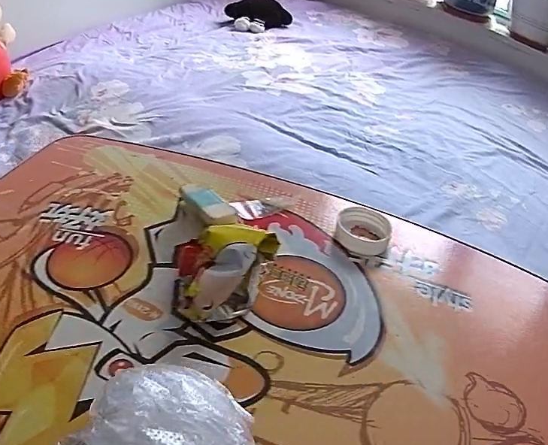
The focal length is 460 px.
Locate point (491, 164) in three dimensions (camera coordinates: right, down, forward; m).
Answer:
(0.494, -0.154, 0.966)

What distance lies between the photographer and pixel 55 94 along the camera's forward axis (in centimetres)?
104.7

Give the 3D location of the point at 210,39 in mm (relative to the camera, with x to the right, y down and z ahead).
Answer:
(-174, -607, 1430)

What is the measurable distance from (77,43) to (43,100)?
1.468 feet

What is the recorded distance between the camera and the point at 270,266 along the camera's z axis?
0.948 ft

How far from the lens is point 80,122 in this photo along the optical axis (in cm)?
96.7

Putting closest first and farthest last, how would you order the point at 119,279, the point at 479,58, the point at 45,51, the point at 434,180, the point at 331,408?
the point at 331,408 → the point at 119,279 → the point at 434,180 → the point at 45,51 → the point at 479,58

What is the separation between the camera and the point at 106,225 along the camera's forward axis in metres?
0.313

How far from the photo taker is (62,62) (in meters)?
1.219

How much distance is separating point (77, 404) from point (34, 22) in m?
1.474

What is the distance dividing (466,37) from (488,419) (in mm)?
1628

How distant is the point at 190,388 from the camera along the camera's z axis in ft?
0.301

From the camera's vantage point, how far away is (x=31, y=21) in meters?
1.265

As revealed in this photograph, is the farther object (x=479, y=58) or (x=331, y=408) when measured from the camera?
(x=479, y=58)

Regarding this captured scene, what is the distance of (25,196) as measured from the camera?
1.121ft

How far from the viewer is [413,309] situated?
10.68 inches

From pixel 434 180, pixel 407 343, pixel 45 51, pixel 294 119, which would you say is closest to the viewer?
pixel 407 343

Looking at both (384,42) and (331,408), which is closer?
(331,408)

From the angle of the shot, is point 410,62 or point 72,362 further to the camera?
point 410,62

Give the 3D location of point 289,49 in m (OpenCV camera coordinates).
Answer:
(0.068, -0.545, 1.384)

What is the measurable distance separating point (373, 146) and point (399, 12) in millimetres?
986

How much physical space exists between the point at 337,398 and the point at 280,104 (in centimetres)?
92.6

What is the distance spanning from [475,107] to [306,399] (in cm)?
120.5
